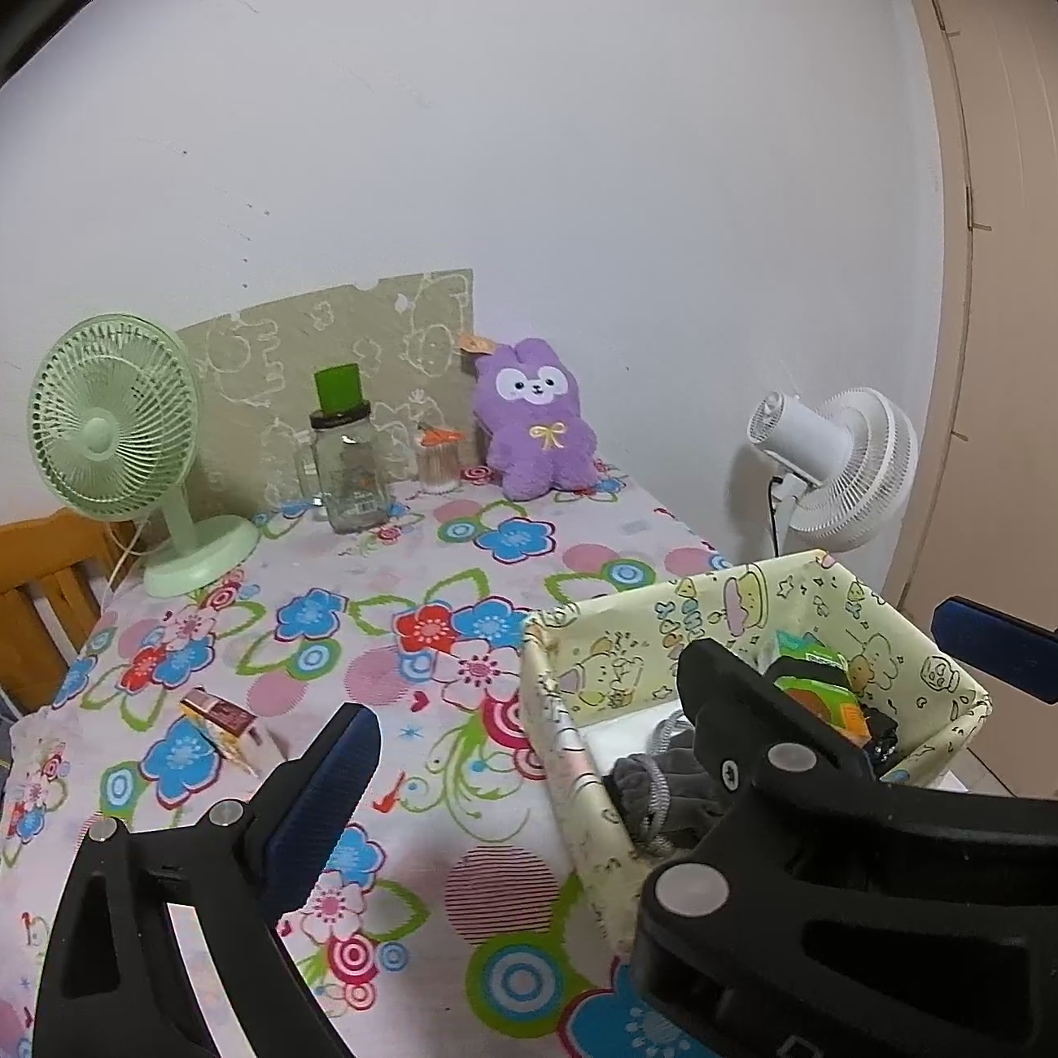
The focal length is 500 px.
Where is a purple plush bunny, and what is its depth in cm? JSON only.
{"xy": [537, 419], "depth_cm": 57.3}
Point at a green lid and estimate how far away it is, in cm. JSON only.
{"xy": [339, 388], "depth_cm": 46.7}
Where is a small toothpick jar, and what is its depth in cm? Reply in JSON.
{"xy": [437, 458], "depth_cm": 59.4}
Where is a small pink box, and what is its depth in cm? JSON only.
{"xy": [224, 719], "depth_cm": 23.6}
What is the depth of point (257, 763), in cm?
24.1
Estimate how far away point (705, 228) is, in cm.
62.9
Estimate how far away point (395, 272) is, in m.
0.529
